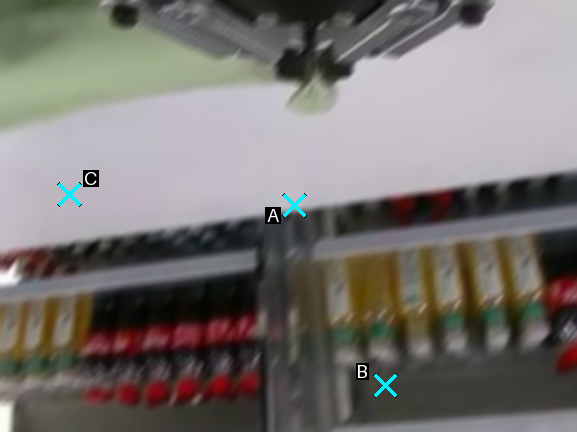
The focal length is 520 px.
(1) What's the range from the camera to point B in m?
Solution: about 1.295 m
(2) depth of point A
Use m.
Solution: about 0.594 m
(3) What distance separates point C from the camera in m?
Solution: about 0.548 m
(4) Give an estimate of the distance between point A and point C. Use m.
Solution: about 0.232 m
